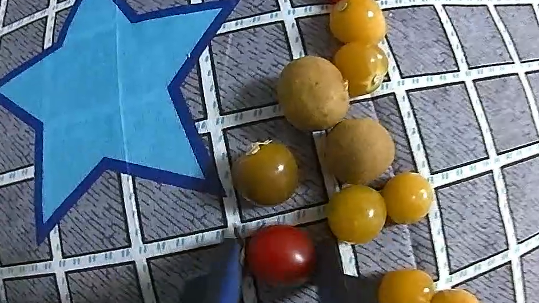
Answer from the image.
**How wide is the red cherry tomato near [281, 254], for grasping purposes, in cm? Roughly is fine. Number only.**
2

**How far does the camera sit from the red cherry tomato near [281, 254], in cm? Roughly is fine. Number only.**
11

